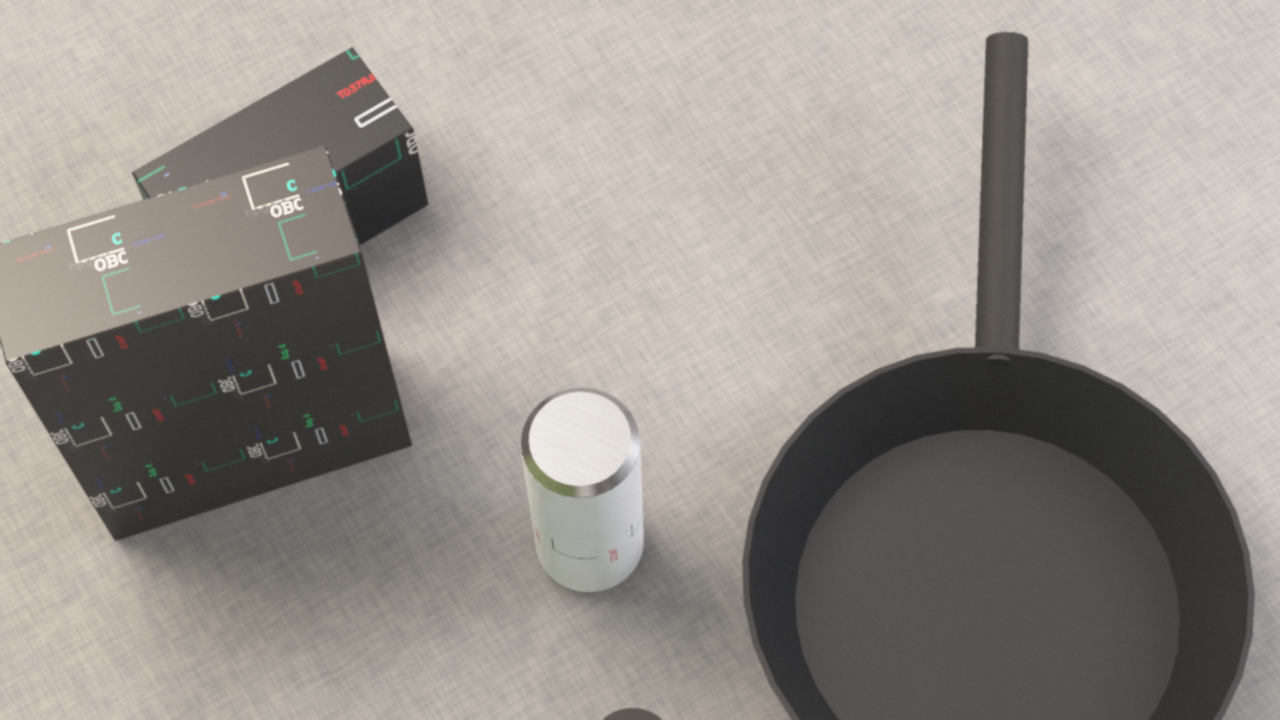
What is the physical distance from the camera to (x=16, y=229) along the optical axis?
1.242m

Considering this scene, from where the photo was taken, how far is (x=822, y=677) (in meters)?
1.128

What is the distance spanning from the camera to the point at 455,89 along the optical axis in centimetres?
127.4

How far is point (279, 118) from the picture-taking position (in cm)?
117.5

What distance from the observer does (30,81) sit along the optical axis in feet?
4.200

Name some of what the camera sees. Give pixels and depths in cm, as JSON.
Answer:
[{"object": "can", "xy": [584, 488], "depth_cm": 103.2}]

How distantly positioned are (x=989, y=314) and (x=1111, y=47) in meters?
0.207

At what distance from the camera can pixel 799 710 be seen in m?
1.085

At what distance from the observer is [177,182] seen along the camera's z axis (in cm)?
116.0

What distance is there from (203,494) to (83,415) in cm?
12.5

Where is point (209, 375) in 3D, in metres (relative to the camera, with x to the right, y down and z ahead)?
(-0.191, 0.007, 1.046)

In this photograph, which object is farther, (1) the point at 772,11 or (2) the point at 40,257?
(1) the point at 772,11

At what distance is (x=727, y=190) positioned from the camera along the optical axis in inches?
49.04

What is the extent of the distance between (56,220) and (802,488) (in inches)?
16.62

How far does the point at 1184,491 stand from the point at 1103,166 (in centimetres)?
20.0

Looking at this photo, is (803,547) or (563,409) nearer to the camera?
(563,409)

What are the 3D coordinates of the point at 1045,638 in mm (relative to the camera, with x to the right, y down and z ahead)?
(196, 134, 1135)
